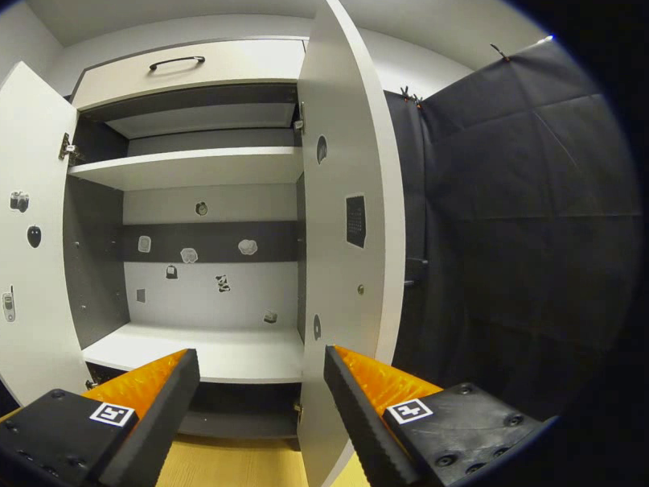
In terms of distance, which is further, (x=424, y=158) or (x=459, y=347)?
(x=424, y=158)

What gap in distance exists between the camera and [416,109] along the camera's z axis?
1.936 ft

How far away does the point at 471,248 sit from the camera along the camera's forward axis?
1.507ft

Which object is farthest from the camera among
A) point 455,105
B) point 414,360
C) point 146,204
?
point 414,360

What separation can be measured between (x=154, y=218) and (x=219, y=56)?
234 millimetres

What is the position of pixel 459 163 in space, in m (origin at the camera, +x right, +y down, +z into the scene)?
(0.302, -0.185, 0.478)

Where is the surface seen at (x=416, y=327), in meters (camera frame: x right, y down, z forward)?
(0.237, 0.229, 0.583)

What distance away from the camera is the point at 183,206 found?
0.281 metres

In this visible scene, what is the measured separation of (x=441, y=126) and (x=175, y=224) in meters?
0.603

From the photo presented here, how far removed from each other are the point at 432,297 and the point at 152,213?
58.2 cm

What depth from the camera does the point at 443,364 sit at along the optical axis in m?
0.485

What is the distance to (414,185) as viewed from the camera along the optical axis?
588mm

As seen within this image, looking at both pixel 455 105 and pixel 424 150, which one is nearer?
pixel 455 105

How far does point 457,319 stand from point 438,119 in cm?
50.8

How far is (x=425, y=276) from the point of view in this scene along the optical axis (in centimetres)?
58.1

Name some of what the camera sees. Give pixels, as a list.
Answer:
- cabinet (194, 181)

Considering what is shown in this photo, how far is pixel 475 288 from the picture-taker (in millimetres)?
442

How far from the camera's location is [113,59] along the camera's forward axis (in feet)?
0.431
